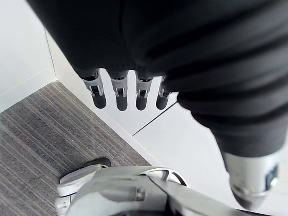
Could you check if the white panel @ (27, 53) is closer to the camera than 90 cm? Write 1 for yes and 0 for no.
1
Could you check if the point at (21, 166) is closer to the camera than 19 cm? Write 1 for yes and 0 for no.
0
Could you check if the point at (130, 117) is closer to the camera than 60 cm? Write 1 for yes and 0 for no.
1
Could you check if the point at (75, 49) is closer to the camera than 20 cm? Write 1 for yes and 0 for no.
1
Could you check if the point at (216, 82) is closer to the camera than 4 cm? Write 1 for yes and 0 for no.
0
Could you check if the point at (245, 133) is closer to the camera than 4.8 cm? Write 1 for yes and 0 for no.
0
